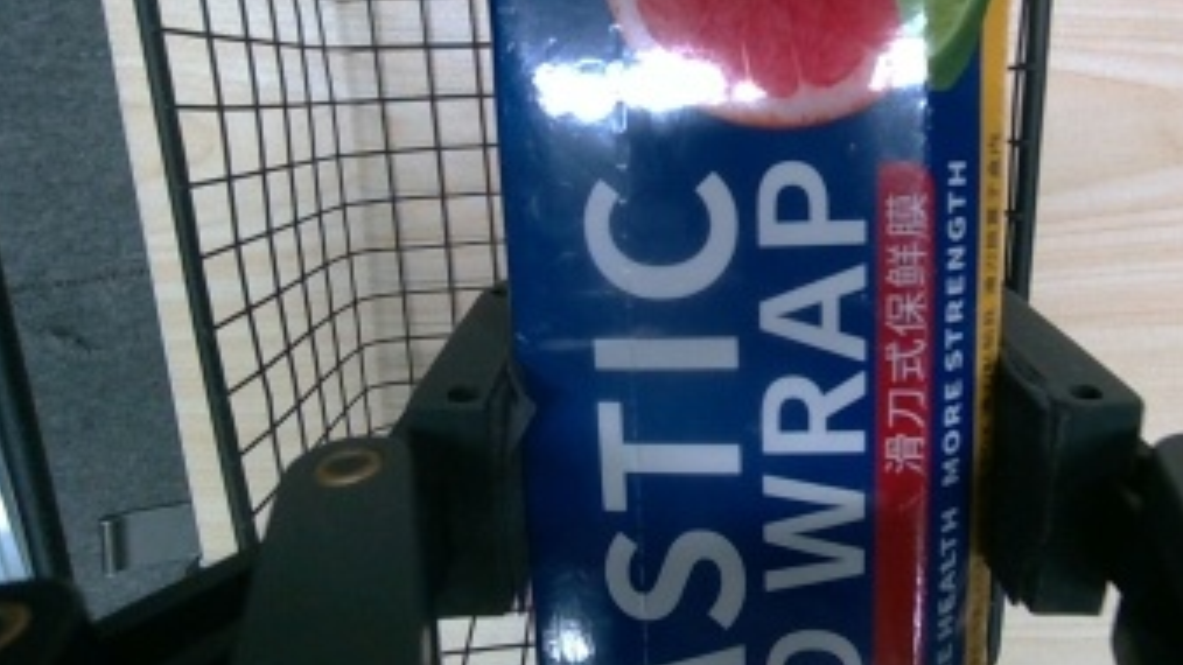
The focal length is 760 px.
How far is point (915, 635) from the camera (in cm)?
7.7
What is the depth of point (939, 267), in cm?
7.1
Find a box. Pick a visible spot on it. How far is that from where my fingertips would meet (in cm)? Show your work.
Where the fingertips would meet: pixel (733, 330), depth ≈ 11.4 cm
Box: pixel (754, 8), depth ≈ 6.8 cm
Forward = object depth − fingertip depth = 6.8 − 11.4 = -4.6 cm
Right of the fingertips ≈ -0.2 cm
Down from the fingertips ≈ -3.2 cm
Distance = √(forward² + right² + down²) = √((-4.6)² + (-0.2)² + (-3.2)²) = 5.6 cm
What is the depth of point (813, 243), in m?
0.070
